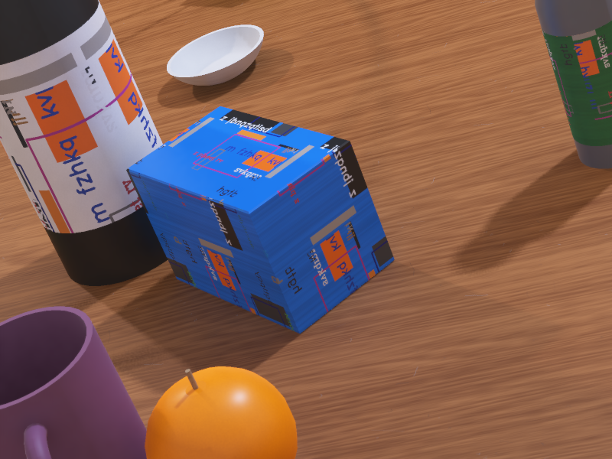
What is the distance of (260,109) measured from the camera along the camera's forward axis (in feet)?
3.48

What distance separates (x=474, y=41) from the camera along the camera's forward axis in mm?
1032

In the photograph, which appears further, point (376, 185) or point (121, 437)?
point (376, 185)

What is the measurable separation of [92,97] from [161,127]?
22.8 cm

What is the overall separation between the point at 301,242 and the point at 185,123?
0.32 metres

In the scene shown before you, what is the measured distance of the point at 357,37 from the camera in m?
1.11

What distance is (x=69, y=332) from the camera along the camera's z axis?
0.72 metres

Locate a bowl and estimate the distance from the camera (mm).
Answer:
(216,56), 1155 mm

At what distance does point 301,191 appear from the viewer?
30.73 inches

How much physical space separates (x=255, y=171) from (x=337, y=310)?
8.6cm

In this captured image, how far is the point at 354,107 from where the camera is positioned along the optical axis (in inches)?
39.77

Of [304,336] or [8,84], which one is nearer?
[304,336]

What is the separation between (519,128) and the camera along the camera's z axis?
908 millimetres

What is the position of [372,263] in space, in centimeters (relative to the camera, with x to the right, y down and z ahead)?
(3.6, 1.9, 82.1)

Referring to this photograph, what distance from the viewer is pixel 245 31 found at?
1.15 m

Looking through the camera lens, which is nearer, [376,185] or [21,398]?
[21,398]

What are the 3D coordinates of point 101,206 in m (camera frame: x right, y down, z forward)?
(-0.121, -0.013, 0.891)

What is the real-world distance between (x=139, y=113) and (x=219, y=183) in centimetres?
11.7
